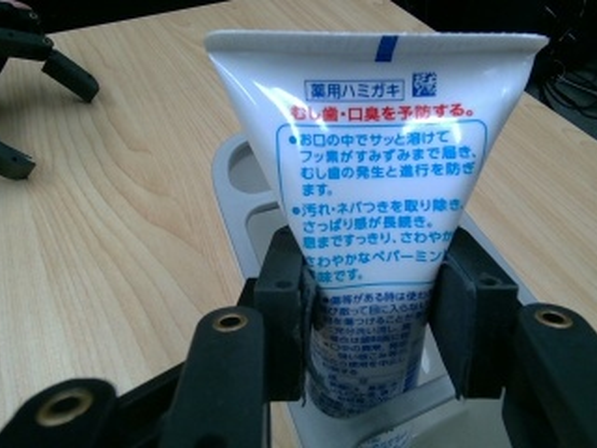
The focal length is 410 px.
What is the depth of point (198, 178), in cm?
29.8
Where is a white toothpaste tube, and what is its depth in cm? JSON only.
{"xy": [372, 111], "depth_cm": 7.5}
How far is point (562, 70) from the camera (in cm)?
163.2
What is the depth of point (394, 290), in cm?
8.3
